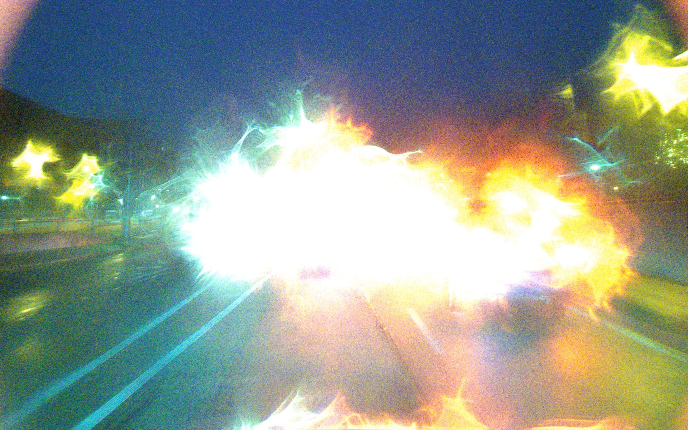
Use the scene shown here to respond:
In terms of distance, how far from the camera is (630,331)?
7714mm

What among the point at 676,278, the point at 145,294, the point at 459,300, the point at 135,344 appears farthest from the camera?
the point at 676,278

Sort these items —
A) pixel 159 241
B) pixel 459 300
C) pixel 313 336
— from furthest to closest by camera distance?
pixel 159 241
pixel 459 300
pixel 313 336

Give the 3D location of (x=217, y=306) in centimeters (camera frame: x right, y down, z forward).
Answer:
(-209, 144, 918)

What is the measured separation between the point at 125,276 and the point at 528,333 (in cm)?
909

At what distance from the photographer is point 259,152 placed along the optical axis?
88.6 ft

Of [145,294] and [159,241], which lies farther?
[159,241]

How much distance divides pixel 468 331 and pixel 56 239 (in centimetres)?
1360

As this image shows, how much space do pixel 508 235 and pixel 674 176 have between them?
24.4 ft

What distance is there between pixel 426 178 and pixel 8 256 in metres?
50.3

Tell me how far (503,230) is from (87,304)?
6.71 m

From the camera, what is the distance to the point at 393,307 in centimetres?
932

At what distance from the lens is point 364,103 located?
61183 millimetres

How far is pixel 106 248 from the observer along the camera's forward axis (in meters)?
19.8

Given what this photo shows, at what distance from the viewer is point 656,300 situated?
9.54m

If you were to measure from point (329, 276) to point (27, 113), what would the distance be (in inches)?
885

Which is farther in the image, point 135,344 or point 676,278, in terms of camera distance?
point 676,278

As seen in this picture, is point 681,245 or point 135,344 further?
point 681,245

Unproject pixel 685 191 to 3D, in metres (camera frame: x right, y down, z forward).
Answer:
(7.42, -0.42, 12.79)

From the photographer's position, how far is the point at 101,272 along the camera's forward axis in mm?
14423

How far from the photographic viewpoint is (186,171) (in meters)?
44.8

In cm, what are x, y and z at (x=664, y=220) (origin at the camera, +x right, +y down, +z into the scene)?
(727, 21, 1337)

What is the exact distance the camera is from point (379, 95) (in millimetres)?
61001
